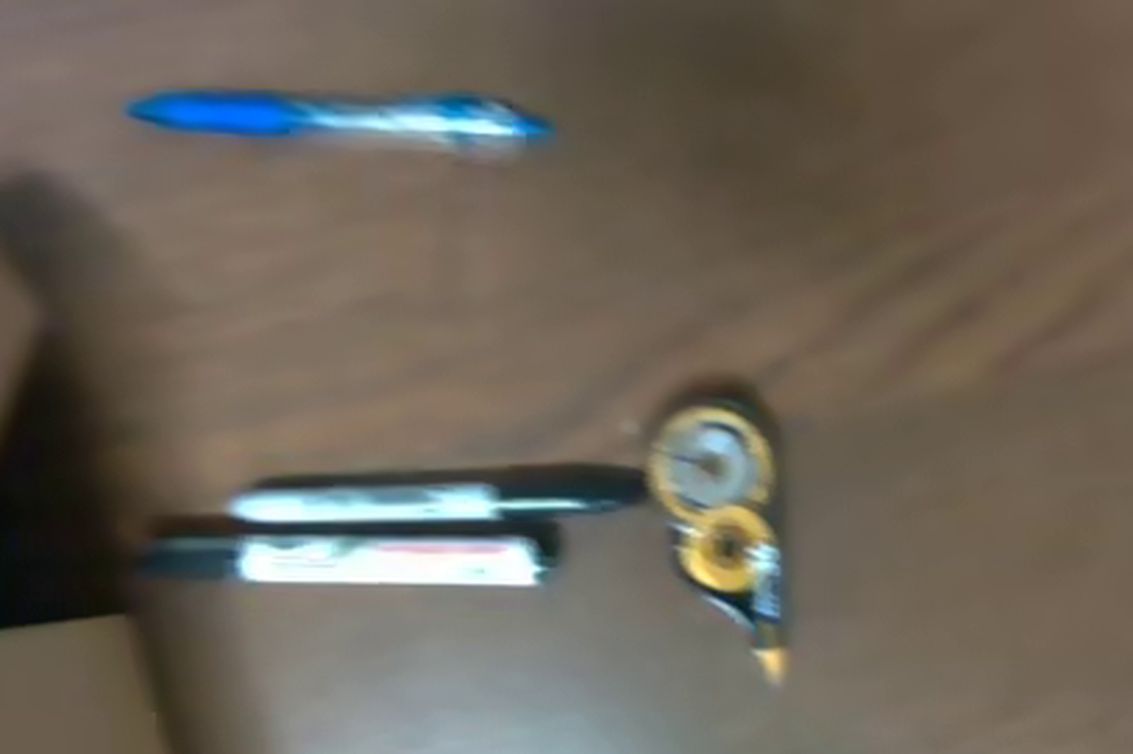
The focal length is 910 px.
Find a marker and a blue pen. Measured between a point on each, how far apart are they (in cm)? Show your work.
Marker: at (569, 488), depth ≈ 30.6 cm
Blue pen: at (463, 123), depth ≈ 31.0 cm
Difference across the image ≈ 13.1 cm
Depth difference = 31.0 - 30.6 = 0.4 cm
Distance = √(difference across the image² + depth difference²) = √(13.1² + 0.4²) = 13.1 cm
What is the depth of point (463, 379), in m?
0.312
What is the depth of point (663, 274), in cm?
31.5
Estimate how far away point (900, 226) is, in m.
0.318
